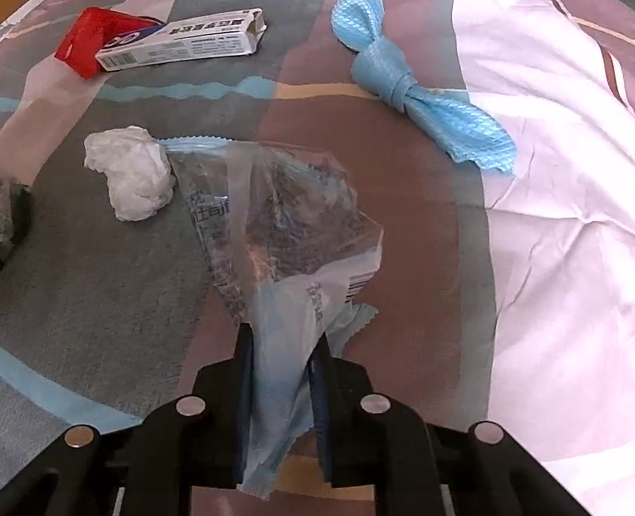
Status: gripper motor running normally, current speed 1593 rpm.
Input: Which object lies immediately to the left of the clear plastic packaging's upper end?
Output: A crumpled white tissue lies next to the upper end of the packaging.
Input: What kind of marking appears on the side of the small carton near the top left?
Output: Printed text
Input: Seen from the camera, which is farther off, the point at (593, 184) or the point at (120, 60)? Tell me briefly.
Output: It's the point at (120, 60).
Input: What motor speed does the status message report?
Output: 1593 rpm
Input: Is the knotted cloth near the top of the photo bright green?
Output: No, the knotted cloth is light blue rather than green.
Input: What distance separates the cardboard box seen at (181, 39) from the camera? Tell me briefly.
Output: Maybe 22.0 centimeters.
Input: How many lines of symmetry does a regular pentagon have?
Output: A regular pentagon has five lines of symmetry.
Input: How far is the crumpled white tissue seen at (132, 175) from where the picture was taken? Tell me briefly.
Output: Estimated at 16.3 centimeters.
